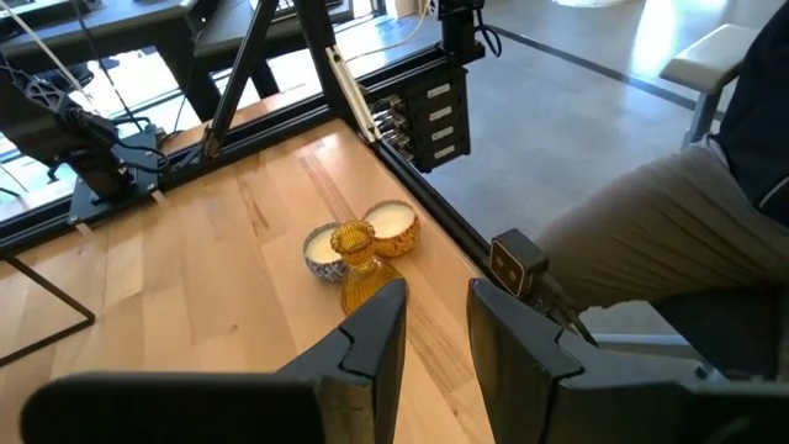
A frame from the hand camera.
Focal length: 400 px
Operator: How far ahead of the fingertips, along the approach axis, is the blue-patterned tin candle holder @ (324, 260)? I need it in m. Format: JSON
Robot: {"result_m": 0.282}
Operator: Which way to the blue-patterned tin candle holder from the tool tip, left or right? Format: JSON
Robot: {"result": "left"}
